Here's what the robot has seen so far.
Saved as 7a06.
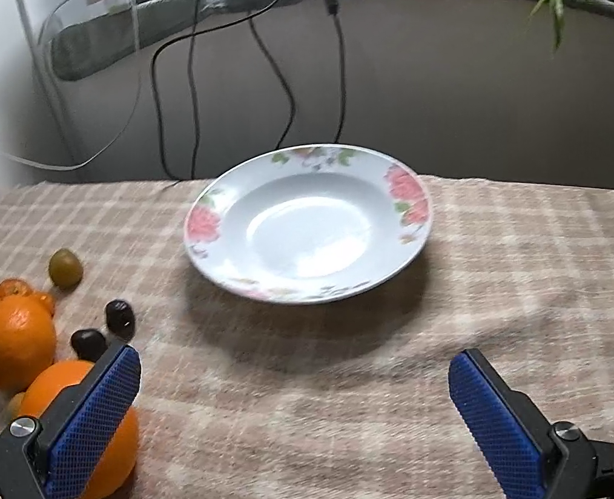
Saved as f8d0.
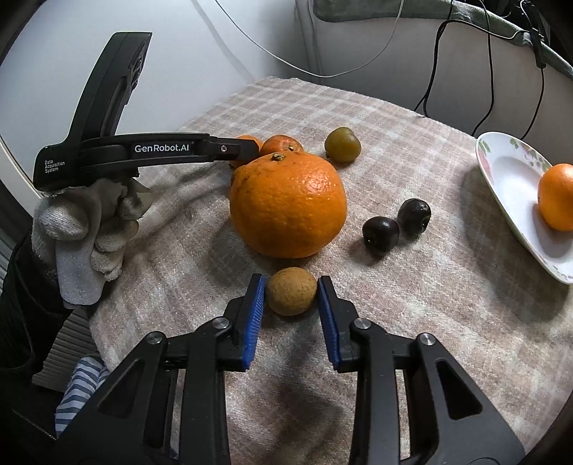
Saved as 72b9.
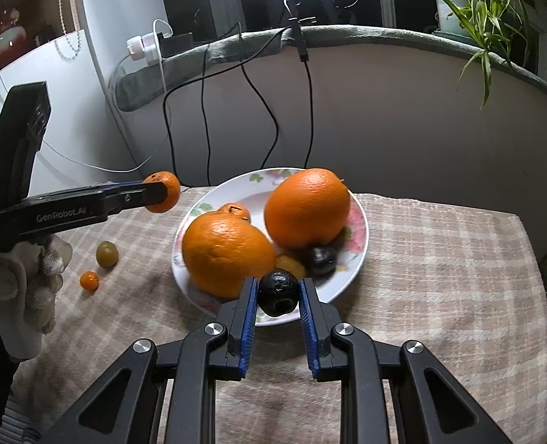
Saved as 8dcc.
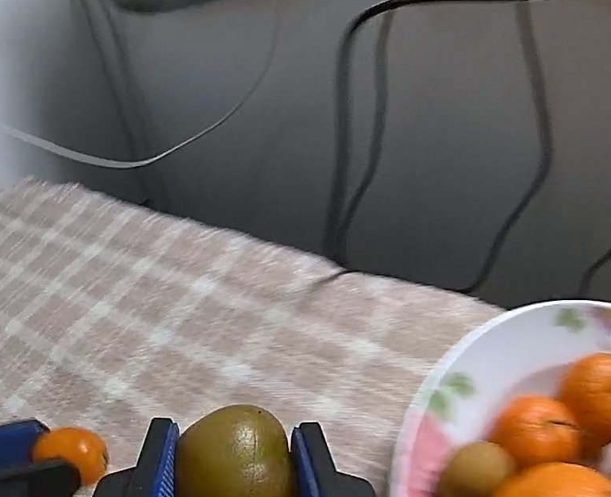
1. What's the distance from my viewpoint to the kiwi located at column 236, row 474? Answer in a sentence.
The kiwi located at column 236, row 474 sits 96 millimetres from the camera.
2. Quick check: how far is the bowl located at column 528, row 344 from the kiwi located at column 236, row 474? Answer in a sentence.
A string stretched from the bowl located at column 528, row 344 to the kiwi located at column 236, row 474 would measure 150 millimetres.
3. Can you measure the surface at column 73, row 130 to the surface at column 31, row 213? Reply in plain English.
Straight-line distance, the surface at column 73, row 130 to the surface at column 31, row 213: 141 millimetres.
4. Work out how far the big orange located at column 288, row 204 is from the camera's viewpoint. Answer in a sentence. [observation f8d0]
In camera coordinates, the big orange located at column 288, row 204 has a depth of 108 millimetres.
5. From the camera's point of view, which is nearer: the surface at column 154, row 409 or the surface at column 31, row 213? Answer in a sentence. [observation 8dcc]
From the camera's viewpoint, the closer of the surface at column 154, row 409 and the surface at column 31, row 213 is the surface at column 154, row 409.
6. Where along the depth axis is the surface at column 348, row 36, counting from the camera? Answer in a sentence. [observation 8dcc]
The surface at column 348, row 36 is at a depth of 334 millimetres.
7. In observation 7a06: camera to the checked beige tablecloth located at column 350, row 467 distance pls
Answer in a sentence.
The camera sees the checked beige tablecloth located at column 350, row 467 at a depth of 157 millimetres.
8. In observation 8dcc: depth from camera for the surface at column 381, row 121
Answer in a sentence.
The surface at column 381, row 121 sits 367 millimetres from the camera.
